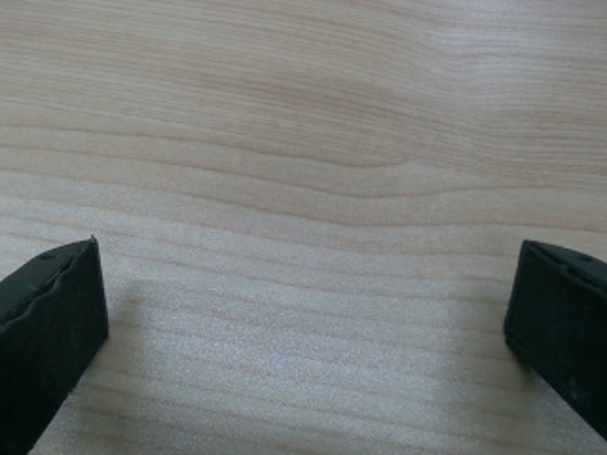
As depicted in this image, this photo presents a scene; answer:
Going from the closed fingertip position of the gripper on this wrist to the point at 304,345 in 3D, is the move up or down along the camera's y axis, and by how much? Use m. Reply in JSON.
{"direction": "down", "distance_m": 0.021}

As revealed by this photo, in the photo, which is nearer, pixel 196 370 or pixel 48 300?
pixel 48 300

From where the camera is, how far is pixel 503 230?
0.112 meters

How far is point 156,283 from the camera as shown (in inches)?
3.86

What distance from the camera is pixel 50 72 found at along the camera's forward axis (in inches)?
5.00

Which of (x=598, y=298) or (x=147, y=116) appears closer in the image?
(x=598, y=298)

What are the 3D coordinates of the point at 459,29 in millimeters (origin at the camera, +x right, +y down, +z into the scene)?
(54, -69, 148)

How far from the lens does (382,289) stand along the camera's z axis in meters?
0.102

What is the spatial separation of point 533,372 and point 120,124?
0.413ft

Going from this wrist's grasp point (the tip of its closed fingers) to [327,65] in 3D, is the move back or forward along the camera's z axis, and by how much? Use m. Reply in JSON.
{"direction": "forward", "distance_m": 0.023}

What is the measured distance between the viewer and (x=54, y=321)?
0.063 m

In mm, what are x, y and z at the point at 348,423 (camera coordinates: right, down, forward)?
(9, 41, 88)

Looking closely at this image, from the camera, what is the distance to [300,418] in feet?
0.287

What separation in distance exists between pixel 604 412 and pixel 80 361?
0.285 ft

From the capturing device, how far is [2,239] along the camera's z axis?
0.100 metres

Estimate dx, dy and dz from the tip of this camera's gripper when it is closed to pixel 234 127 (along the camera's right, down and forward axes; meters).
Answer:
(-0.020, -0.036, 0.009)

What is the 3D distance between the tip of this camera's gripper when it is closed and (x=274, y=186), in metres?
0.019

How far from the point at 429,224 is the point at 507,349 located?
0.113ft

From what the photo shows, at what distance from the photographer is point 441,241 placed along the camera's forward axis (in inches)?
4.29

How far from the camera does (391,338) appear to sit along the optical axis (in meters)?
0.097

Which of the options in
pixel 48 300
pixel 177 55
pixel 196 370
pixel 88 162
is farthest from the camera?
pixel 177 55

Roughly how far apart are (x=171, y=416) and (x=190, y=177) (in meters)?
0.061

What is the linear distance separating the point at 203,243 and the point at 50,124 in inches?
2.50

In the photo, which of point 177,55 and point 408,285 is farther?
point 177,55

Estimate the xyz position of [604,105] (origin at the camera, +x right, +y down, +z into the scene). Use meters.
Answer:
(0.093, -0.038, 0.136)

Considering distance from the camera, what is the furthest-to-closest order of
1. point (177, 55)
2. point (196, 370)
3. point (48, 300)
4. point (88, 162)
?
point (177, 55) > point (88, 162) > point (196, 370) > point (48, 300)

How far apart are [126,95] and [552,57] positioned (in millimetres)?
141
